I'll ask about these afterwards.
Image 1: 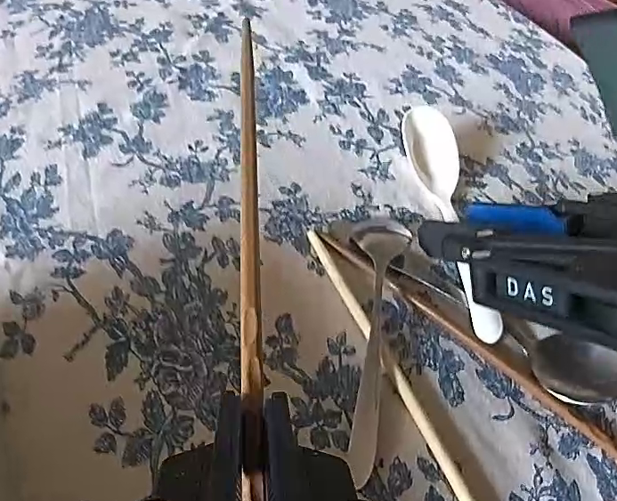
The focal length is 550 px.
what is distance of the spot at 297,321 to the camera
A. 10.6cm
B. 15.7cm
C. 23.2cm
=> C
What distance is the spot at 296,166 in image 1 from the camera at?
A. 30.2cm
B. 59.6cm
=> A
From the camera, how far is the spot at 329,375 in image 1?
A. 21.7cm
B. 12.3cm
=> A
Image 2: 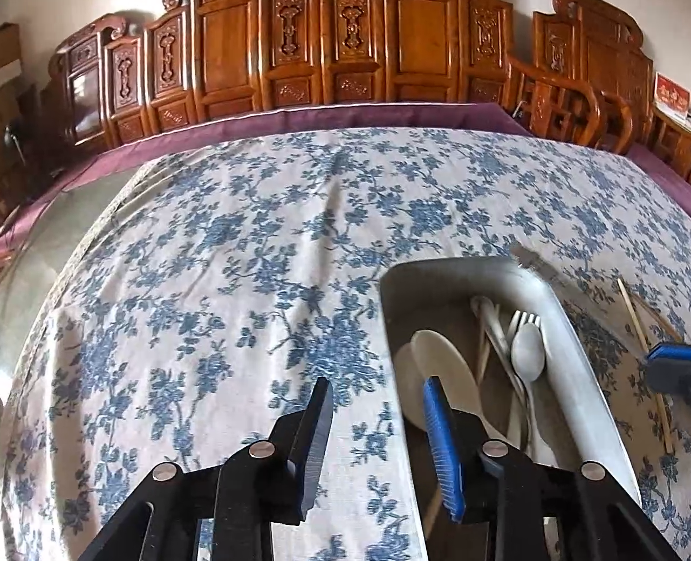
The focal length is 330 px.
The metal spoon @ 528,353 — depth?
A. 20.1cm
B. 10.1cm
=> A
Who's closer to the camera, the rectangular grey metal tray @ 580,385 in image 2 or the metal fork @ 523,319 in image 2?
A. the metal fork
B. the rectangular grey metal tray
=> B
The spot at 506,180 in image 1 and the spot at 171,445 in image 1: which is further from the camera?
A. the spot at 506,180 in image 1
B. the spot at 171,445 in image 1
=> A
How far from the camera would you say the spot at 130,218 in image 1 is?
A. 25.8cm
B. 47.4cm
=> A
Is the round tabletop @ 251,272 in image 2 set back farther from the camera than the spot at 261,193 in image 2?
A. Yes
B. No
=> B
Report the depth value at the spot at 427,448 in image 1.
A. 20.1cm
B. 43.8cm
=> A
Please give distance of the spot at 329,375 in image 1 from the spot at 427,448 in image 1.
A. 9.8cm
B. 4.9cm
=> B
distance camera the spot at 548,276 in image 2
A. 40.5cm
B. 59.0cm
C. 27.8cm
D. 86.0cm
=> C
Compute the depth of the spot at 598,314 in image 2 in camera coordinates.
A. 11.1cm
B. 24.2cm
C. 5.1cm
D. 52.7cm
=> B
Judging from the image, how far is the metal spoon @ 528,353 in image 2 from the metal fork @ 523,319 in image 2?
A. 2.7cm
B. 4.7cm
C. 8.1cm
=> A
